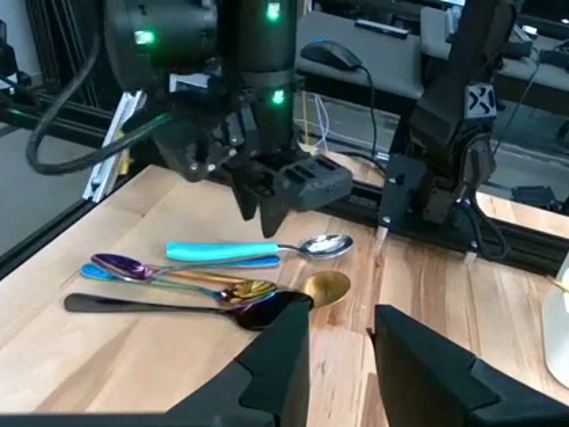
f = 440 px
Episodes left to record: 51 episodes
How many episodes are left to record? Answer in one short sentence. There are 51 episodes left to record.
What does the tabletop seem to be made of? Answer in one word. Wood
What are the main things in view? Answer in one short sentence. Several spoons lie on a table, with black robot arms, gripper fingers and a computer mouse also in view.
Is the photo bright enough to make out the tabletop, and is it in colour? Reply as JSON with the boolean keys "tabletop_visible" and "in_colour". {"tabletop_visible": true, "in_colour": true}
